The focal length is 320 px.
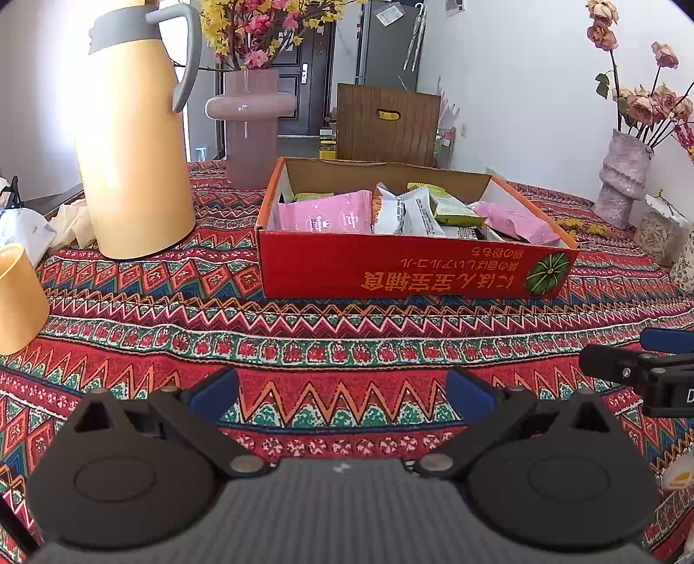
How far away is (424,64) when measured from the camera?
227.7cm

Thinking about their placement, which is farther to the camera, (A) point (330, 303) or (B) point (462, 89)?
(B) point (462, 89)

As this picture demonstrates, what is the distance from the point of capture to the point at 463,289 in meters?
0.292

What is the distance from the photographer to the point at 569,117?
838mm

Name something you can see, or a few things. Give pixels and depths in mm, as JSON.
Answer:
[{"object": "red cardboard box", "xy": [391, 271], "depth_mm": 271}, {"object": "tall yellow thermos jug", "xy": [135, 143], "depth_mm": 253}]

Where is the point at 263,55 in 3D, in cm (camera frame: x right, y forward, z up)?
(-10.9, 35.3, 32.3)

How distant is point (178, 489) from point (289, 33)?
542mm

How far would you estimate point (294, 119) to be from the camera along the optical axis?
410.3cm

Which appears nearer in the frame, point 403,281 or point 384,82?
point 403,281

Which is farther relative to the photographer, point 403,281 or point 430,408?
point 403,281

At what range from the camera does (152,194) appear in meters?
0.295

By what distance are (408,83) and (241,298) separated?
119.98 inches

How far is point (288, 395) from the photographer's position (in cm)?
20.6

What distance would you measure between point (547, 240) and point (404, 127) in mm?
978

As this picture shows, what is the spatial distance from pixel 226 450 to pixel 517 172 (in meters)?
1.537

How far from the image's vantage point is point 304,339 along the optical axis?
0.248 m

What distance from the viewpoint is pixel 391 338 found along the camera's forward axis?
0.838 ft

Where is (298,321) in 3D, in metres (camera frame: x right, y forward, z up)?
(-0.036, 0.263, -0.026)
